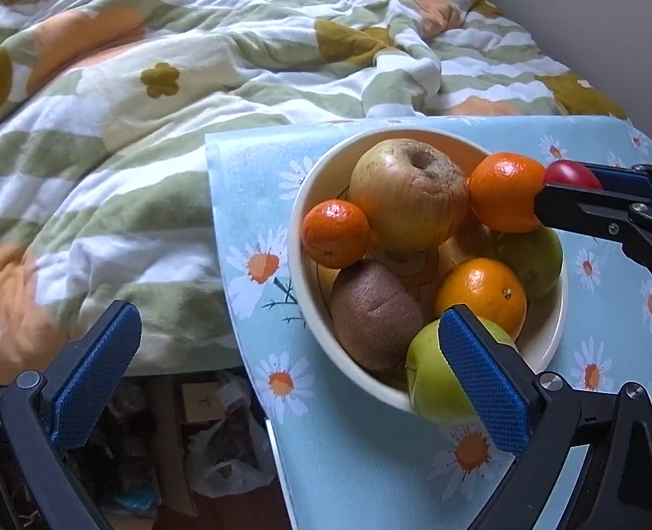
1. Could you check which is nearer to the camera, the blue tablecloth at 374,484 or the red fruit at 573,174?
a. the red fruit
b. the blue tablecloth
a. the red fruit
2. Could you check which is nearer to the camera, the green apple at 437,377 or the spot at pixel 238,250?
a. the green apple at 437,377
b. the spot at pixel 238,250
a. the green apple at 437,377
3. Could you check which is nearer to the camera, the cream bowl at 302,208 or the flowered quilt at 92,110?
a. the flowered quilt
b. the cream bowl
b. the cream bowl
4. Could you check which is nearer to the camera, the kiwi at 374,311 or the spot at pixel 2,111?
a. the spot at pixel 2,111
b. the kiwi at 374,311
b. the kiwi at 374,311
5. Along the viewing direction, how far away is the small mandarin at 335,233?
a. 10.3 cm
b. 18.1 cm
b. 18.1 cm
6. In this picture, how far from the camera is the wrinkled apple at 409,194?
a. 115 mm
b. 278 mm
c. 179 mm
c. 179 mm
